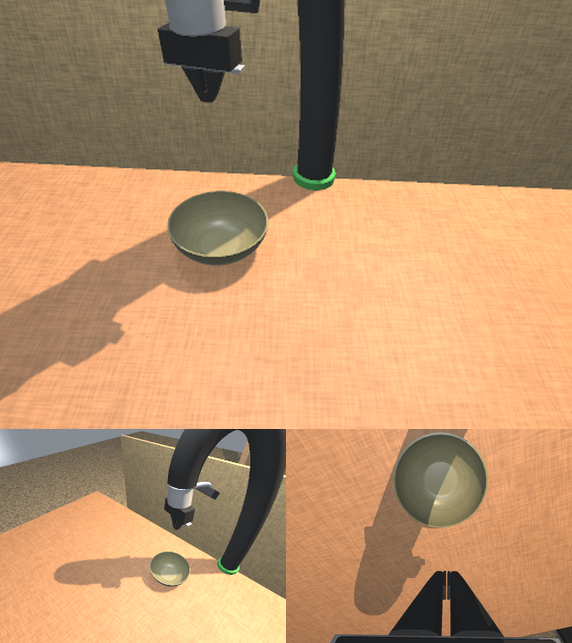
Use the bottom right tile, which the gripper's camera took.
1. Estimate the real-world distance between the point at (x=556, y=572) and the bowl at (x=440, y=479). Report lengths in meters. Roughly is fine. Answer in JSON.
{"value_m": 0.43}
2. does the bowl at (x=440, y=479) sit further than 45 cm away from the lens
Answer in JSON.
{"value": false}
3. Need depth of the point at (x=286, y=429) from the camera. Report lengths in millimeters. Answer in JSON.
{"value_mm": 327}
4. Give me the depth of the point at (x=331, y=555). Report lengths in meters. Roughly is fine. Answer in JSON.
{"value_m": 0.47}
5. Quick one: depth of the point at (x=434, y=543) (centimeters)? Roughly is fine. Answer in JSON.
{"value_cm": 44}
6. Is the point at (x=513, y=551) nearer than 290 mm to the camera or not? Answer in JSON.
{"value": false}
